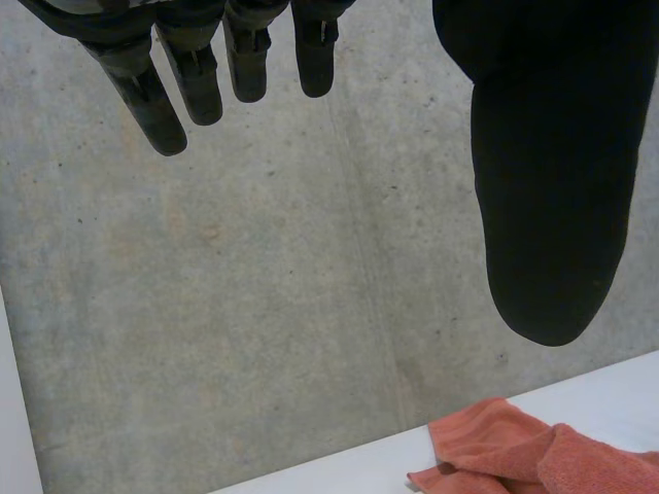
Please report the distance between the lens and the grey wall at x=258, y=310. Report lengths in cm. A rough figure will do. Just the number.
68

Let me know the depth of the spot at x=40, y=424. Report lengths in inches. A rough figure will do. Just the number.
24

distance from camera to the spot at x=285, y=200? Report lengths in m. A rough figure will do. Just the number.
0.69

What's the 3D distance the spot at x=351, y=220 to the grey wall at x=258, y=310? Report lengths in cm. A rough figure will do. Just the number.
22

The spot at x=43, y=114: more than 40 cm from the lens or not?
Yes.

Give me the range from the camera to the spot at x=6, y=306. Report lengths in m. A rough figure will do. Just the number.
0.61

